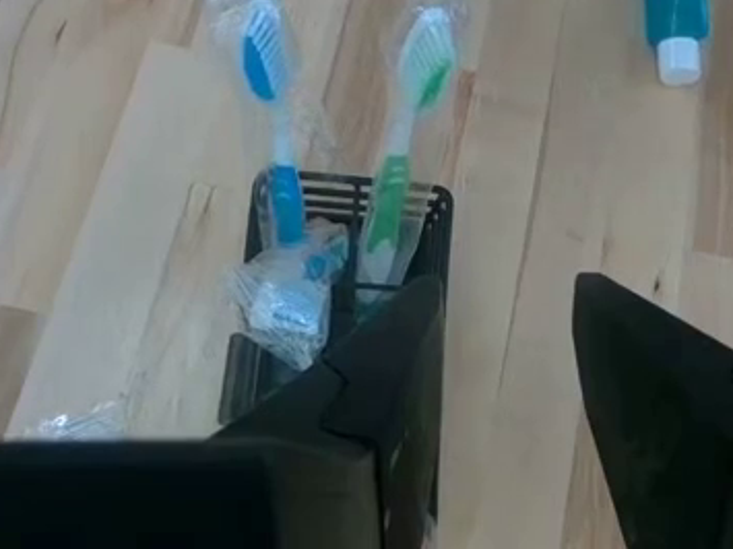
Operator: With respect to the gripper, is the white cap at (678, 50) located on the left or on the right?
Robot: Right, as far as I can tell.
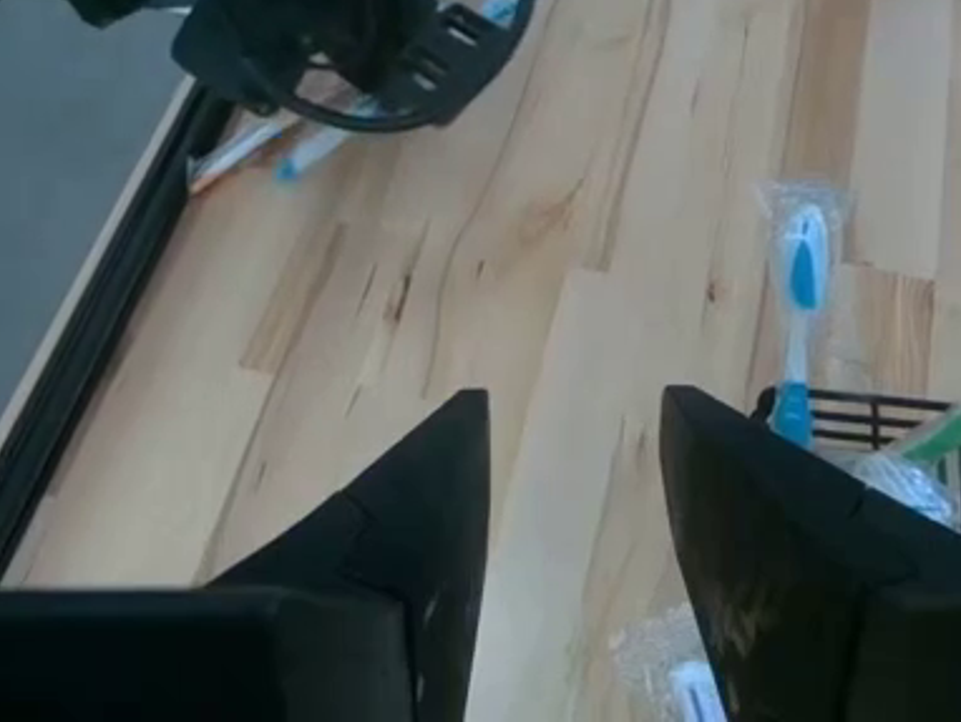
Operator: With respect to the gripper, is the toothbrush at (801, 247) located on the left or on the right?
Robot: Right, as far as I can tell.
